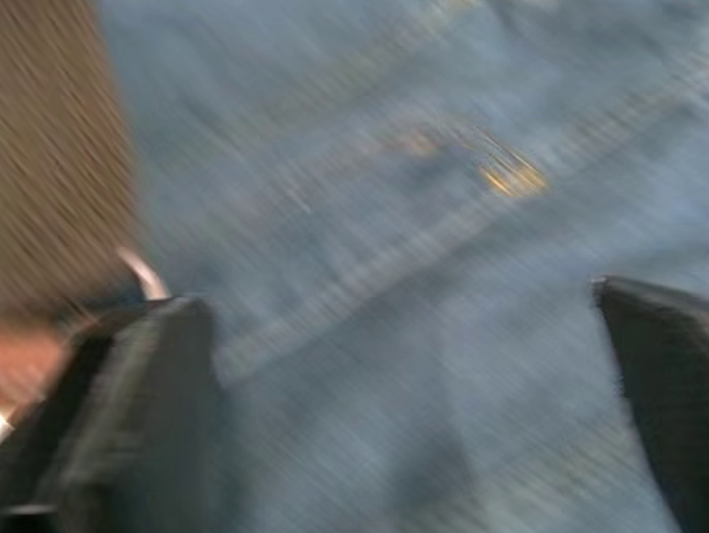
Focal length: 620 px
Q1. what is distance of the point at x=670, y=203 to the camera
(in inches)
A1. 8.2 inches.

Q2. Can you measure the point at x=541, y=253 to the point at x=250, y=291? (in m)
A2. 0.090 meters.

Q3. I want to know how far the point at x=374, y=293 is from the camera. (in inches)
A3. 7.1 inches.

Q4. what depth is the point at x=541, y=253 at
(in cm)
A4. 19.2 centimeters.

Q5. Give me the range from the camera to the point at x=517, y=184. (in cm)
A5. 20.7 centimeters.

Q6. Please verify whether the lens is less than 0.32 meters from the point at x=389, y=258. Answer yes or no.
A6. Yes.

